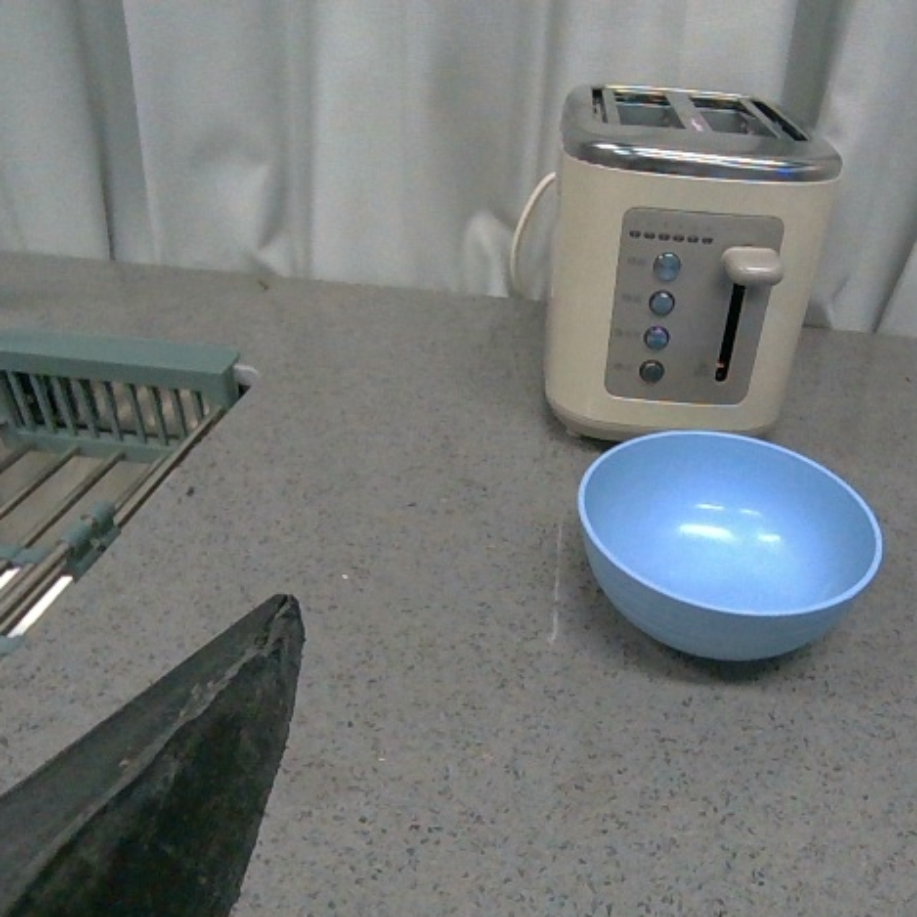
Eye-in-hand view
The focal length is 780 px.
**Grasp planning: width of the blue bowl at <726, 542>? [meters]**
0.131

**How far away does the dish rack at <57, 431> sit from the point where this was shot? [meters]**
0.614

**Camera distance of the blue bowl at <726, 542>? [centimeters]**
41.5

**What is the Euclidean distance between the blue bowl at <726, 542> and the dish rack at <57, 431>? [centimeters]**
52.7

